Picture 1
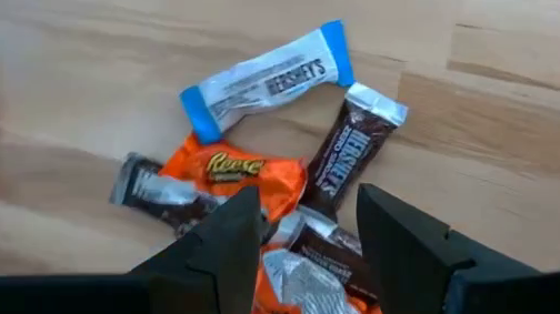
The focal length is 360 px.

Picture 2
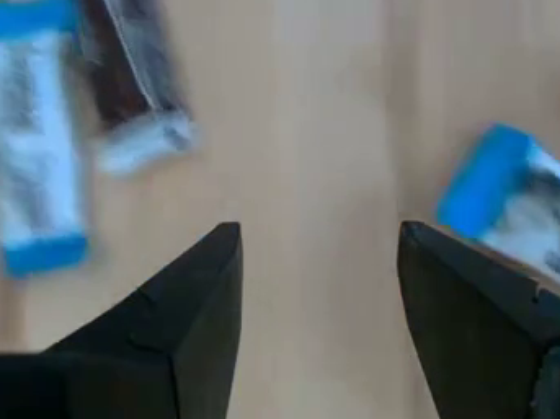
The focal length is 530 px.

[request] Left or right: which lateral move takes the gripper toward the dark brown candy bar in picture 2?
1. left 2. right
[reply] 1
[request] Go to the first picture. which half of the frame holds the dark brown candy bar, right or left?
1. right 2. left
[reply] 1
